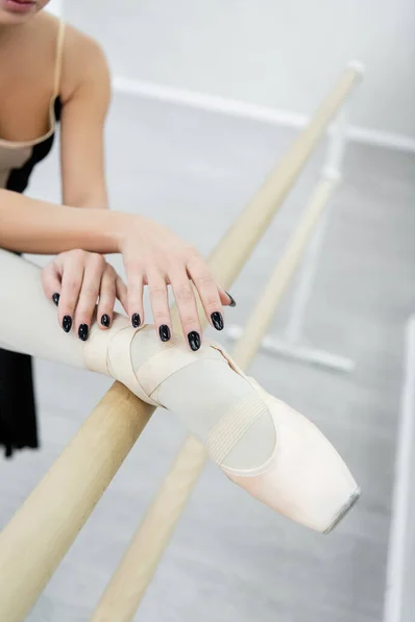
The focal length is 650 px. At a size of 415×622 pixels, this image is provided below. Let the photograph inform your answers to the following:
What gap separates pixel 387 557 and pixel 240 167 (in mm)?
2069

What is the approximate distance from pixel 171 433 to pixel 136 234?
3.44 feet

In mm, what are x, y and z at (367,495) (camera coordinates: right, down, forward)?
(351, 405, 1424)

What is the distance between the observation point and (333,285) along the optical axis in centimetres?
218

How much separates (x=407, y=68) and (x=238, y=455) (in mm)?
3474

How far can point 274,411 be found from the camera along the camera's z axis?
0.40 m

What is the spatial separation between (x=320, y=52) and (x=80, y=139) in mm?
3078

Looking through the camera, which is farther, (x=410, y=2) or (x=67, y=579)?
(x=410, y=2)

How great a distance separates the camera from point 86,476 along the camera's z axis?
324 mm

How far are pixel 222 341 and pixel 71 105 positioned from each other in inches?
45.0

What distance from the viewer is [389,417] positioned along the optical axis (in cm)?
166

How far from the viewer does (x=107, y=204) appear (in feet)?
2.39

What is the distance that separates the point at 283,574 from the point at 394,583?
8.0 inches

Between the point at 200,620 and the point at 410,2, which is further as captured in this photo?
the point at 410,2

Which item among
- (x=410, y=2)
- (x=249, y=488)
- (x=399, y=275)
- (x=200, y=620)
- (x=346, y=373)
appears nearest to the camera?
(x=249, y=488)

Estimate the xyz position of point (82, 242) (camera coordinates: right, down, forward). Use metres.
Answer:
(-0.10, -0.06, 0.54)

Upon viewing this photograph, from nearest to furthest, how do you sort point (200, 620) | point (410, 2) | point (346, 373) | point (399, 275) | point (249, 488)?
point (249, 488)
point (200, 620)
point (346, 373)
point (399, 275)
point (410, 2)

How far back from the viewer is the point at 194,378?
40 cm

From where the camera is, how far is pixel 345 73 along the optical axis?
1313mm

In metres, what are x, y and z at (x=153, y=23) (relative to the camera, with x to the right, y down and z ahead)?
(-0.30, -1.58, 3.57)

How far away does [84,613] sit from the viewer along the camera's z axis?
1.10 m

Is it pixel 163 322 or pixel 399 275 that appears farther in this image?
pixel 399 275

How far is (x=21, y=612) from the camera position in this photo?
0.26 metres
